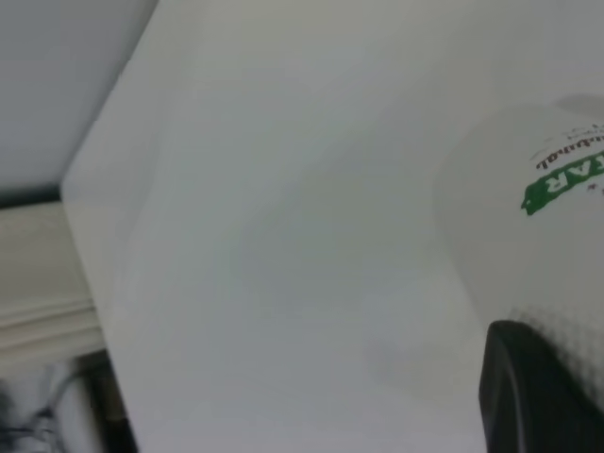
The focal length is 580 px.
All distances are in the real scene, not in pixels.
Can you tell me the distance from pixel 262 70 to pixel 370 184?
0.368 ft

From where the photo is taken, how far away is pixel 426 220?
0.979 feet

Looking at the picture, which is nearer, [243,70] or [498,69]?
[498,69]

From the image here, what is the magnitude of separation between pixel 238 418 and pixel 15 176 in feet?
1.391

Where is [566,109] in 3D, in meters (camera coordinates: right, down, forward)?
(0.104, -0.050, 0.235)

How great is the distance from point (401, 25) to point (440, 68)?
0.106 feet

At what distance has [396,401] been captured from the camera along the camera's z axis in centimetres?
33.8

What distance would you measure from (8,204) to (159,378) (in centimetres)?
36.2

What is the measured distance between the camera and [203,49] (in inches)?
16.34

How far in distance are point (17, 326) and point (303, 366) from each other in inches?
16.67

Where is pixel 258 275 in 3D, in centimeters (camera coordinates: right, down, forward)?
(-3.6, 3.0, 41.5)

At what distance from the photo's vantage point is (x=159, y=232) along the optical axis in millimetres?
511

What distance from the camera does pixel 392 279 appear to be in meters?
0.324

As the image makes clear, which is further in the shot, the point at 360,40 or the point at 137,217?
the point at 137,217

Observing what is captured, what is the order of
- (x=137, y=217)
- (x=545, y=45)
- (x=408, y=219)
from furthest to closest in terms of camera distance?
(x=137, y=217) → (x=408, y=219) → (x=545, y=45)

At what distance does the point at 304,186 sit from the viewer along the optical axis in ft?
1.189

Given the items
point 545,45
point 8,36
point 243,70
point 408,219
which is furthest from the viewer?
point 8,36

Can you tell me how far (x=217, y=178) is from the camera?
431 millimetres

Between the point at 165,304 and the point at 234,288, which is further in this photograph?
the point at 165,304

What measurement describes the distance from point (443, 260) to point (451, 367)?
58 mm

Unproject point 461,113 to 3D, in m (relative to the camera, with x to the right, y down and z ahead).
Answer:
(0.072, -0.056, 0.273)

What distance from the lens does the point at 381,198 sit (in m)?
0.318

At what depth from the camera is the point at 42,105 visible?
56.7cm
